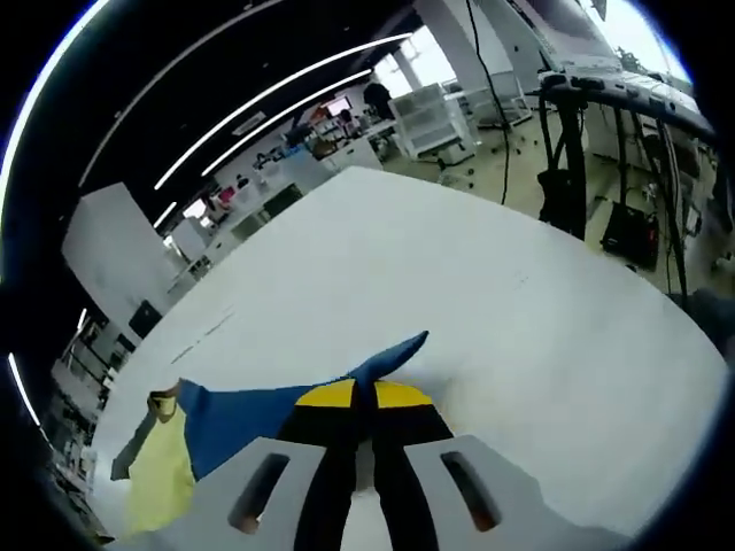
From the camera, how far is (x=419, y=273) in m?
0.25

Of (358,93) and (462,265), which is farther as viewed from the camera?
(358,93)

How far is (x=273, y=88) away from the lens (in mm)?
3550

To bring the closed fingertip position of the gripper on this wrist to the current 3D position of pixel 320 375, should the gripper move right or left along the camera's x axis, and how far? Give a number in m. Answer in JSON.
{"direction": "left", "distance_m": 0.052}

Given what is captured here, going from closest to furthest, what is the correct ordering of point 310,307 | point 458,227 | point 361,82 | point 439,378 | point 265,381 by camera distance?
point 439,378 < point 265,381 < point 458,227 < point 310,307 < point 361,82

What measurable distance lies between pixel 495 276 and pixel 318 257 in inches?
11.57

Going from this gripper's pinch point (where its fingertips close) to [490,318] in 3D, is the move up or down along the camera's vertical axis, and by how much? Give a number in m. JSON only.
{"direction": "up", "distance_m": 0.022}

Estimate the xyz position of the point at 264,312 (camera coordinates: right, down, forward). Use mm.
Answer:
(-161, 61, 367)

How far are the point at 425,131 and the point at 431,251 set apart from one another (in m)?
1.84

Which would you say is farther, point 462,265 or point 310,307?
point 310,307

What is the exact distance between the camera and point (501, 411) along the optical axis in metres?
0.11

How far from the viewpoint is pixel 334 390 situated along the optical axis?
98mm

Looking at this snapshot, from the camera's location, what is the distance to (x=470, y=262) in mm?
221

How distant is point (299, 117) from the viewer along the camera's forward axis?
17.525 ft

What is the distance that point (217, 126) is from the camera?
3512 millimetres

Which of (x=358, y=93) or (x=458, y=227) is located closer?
(x=458, y=227)

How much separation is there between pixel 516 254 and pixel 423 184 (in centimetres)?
27.9

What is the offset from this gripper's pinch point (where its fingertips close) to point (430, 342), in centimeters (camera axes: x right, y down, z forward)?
(4.0, -0.2, 5.3)

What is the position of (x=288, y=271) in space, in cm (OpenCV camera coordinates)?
(-14.1, -0.7, 43.9)

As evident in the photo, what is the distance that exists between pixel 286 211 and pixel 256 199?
1.51m

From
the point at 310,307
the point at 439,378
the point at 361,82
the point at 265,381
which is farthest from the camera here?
the point at 361,82

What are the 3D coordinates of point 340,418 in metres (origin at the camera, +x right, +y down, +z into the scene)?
(-0.009, 0.052, 0.077)

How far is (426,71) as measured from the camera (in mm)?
3662

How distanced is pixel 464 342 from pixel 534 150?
8.702ft

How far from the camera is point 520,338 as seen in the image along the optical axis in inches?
5.49

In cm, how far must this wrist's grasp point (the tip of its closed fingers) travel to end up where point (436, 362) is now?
5.7

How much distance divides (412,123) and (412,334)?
1.95m
